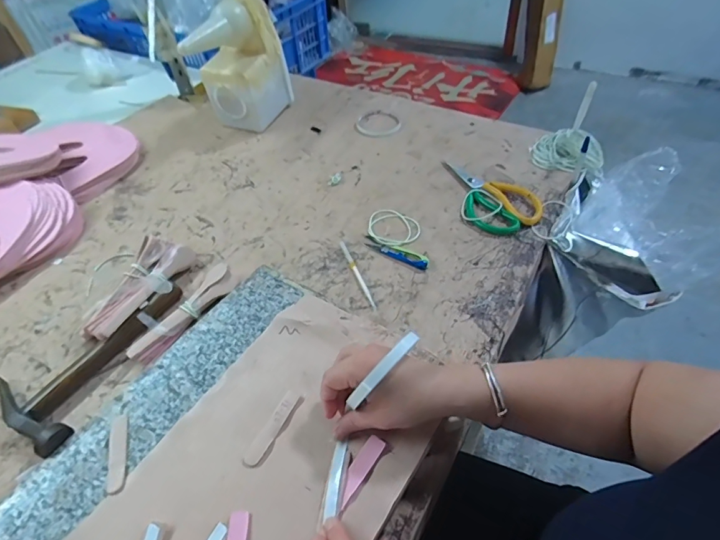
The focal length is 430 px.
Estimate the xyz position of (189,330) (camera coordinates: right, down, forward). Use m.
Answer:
(-0.200, 0.071, 0.510)

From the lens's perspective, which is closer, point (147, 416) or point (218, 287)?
point (147, 416)

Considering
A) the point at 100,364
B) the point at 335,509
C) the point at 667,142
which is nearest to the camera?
the point at 335,509

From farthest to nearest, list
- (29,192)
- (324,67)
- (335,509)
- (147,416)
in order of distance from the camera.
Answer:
(324,67) → (29,192) → (147,416) → (335,509)

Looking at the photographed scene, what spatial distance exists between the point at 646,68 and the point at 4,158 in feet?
7.701

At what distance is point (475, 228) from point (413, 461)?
1.110 feet

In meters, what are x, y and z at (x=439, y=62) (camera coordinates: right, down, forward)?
(0.456, -1.193, 2.489)

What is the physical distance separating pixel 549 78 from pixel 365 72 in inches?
39.48

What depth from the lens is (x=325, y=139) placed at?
78.5 cm

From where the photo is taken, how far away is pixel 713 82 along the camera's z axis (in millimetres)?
1901

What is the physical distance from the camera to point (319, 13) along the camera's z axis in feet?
3.668

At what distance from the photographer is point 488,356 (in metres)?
0.483

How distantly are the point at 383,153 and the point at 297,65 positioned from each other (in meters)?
0.541

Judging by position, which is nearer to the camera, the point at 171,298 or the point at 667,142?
the point at 171,298

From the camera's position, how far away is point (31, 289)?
1.930 feet

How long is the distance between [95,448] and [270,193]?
41.9cm

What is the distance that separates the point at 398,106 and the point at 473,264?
16.07 inches

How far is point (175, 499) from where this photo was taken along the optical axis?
1.276 feet

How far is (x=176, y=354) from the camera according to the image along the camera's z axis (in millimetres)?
490

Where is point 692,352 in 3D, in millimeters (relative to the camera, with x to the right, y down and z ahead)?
(982, 244, 1283)

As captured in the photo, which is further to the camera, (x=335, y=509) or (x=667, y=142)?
(x=667, y=142)

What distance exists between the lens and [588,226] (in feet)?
2.061

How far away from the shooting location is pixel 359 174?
71.7 centimetres
